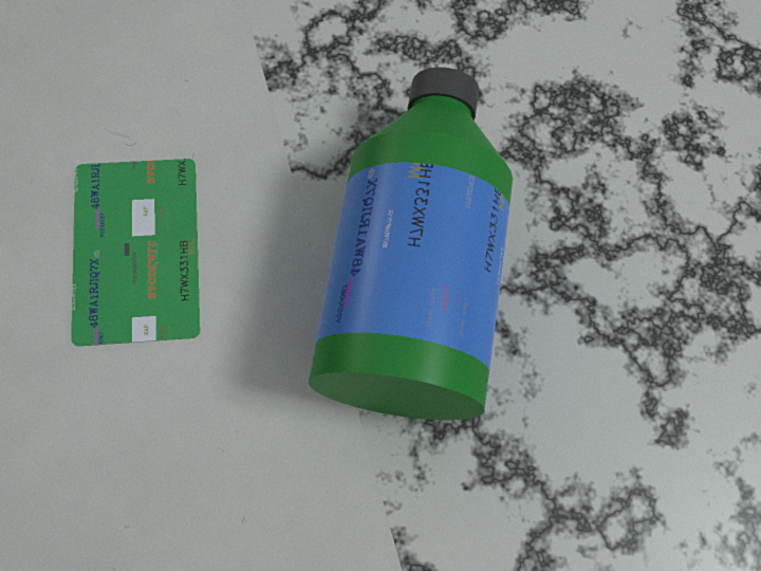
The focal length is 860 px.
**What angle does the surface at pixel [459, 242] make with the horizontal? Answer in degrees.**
roughly 21°

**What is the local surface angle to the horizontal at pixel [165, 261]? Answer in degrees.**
roughly 0°

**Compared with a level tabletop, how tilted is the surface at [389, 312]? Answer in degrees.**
roughly 16°

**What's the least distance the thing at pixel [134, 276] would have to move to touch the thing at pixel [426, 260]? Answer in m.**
roughly 0.058 m

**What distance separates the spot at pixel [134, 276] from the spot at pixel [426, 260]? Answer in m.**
roughly 0.139 m

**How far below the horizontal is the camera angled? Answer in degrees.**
roughly 70°

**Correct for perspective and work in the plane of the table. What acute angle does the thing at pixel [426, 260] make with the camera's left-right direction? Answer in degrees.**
roughly 81°

